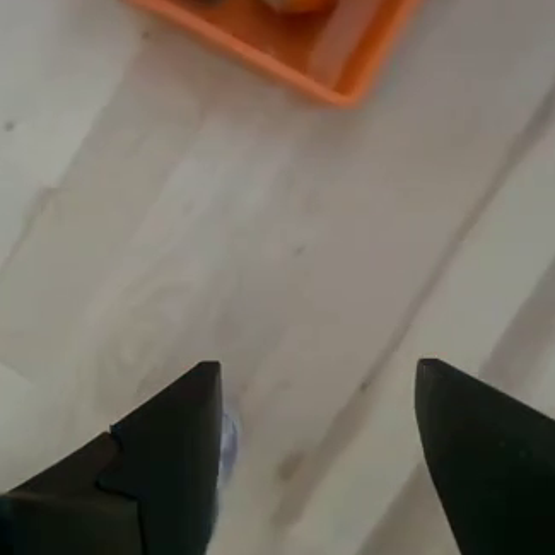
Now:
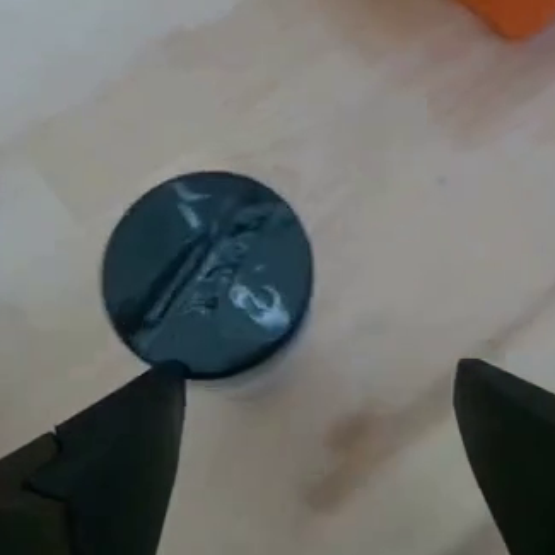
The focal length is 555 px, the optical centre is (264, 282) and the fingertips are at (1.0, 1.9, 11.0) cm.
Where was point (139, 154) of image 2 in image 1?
[58, 312]
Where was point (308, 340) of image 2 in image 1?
[239, 415]
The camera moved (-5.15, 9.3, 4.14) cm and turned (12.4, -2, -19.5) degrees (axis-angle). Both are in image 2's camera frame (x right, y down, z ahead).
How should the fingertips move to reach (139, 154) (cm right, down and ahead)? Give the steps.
Same point in image 1: (58, 312)
Lens distortion: small
Corrected for the turn = (58, 312) rotated by (-12.4, 2, 19.5) degrees = (57, 363)
Shift in y = 363 − 154 = 209 px
Pixels from centre = 363 − 282 = 81 px
Depth = (focal length × move down − pixels from centre × move ahead) ÷ shift = (555 × 9.3 − 81 × 4.14) ÷ 209 = (5161.5 − 335.34) ÷ 209 = 4826.16 ÷ 209 = 23.1 cm
Right of the camera = (x − centre x) × depth ÷ focal length = (139 − 264) × 23.1 ÷ 555 = -5.2 cm
Down from the camera = (y − centre y) × depth ÷ focal length = (154 − 282) × 23.1 ÷ 555 = -5.3 cm
From the fingertips = (right, down, depth) − fingertips = (-5.2, -5.3, 23.1) − (1.0, 1.9, 11.0) = (-6.2, -7.2, 12.1) cm
Between the fingers? no
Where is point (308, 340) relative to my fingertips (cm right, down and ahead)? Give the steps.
Same point in image 1: (239, 415)
Lens distortion: small
Corrected for the turn = (239, 415) rotated by (-12.4, 2, 19.5) degrees = (189, 534)
Shift in y = 534 − 340 = 194 px
Pixels from centre = 534 − 282 = 252 px
Depth = (focal length × move down − pixels from centre × move ahead) ÷ shift = (555 × 9.3 − 252 × 4.14) ÷ 194 = (5161.5 − 1043.28) ÷ 194 = 4118.22 ÷ 194 = 21.2 cm
Right of the camera = (x − centre x) × depth ÷ focal length = (308 − 264) × 21.2 ÷ 555 = 1.7 cm
Down from the camera = (y − centre y) × depth ÷ focal length = (340 − 282) × 21.2 ÷ 555 = 2.2 cm
From the fingertips = (right, down, depth) − fingertips = (1.7, 2.2, 21.2) − (1.0, 1.9, 11.0) = (0.7, 0.3, 10.2) cm
Between the fingers? no
